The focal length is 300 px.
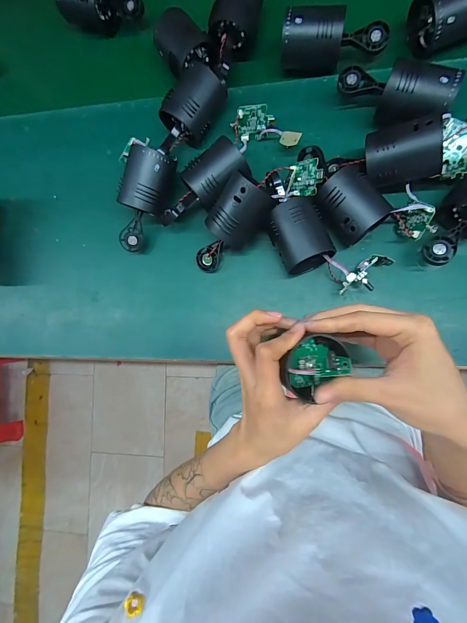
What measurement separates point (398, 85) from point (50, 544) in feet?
5.56

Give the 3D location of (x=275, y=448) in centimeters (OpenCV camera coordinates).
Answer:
(3.7, 11.9, 26.1)

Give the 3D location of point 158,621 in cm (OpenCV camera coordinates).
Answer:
(-4.8, 19.6, 19.1)

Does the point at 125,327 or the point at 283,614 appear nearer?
the point at 283,614

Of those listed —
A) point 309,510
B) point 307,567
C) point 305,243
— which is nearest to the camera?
point 307,567

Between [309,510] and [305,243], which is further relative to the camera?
[305,243]

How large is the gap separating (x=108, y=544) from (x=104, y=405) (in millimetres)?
980

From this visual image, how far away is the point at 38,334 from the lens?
403 mm

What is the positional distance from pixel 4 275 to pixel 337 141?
48.0 centimetres

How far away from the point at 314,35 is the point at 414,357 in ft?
1.19

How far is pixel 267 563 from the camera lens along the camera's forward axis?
0.22 m

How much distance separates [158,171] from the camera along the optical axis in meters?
0.34

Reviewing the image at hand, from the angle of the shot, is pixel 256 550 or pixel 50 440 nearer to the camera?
pixel 256 550

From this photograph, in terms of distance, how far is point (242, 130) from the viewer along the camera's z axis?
366 millimetres

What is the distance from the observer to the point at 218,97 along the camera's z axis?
354 mm

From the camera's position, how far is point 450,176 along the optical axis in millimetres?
310

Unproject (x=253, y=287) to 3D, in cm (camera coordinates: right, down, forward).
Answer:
(2.5, -3.0, 36.9)

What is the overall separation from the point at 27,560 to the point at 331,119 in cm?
174.5

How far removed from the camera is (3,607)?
4.338 feet

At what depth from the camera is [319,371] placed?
217mm

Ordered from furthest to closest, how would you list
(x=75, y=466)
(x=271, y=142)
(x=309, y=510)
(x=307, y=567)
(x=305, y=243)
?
(x=75, y=466), (x=271, y=142), (x=305, y=243), (x=309, y=510), (x=307, y=567)

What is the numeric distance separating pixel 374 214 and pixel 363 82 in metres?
0.16

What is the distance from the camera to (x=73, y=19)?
1.368 feet
